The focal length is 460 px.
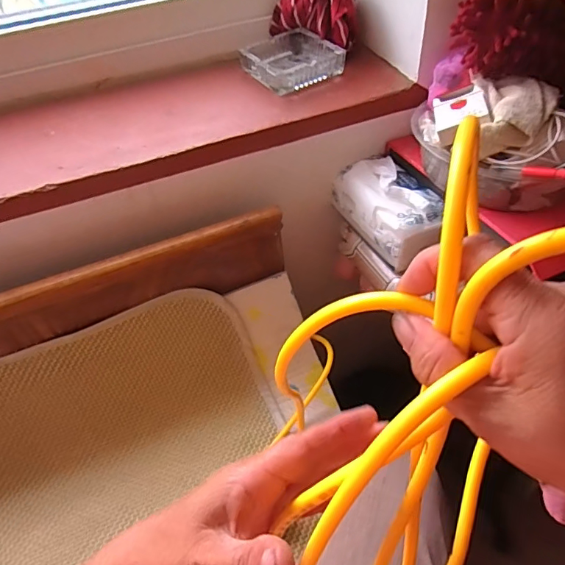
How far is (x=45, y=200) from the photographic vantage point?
540 millimetres

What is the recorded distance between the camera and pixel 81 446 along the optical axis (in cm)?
61.7

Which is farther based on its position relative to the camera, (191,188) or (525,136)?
(191,188)

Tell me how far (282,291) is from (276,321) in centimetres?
4.5

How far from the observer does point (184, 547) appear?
207 mm

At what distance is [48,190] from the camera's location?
1.750 ft

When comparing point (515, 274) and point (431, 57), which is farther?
point (431, 57)

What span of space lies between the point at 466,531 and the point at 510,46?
48.1cm

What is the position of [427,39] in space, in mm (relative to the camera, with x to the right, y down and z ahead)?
(185, -309, 579)

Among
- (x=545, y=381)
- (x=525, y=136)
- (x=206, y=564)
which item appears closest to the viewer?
(x=545, y=381)

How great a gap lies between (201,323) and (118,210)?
0.188 meters

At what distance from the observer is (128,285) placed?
22.56 inches

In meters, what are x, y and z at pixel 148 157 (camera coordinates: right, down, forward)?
(-0.163, -0.153, 0.555)

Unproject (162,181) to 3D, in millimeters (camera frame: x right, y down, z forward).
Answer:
(-156, -132, 595)

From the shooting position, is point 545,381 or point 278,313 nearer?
point 545,381

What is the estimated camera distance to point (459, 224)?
17.7 cm

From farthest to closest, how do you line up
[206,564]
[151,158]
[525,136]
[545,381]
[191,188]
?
[191,188]
[151,158]
[525,136]
[206,564]
[545,381]

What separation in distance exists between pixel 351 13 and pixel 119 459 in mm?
700

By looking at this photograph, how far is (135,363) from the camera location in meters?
0.628

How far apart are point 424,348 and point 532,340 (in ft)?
0.141

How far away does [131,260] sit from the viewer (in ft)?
1.830

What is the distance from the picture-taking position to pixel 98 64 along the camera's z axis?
65.6cm

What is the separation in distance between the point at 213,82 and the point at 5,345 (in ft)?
1.511
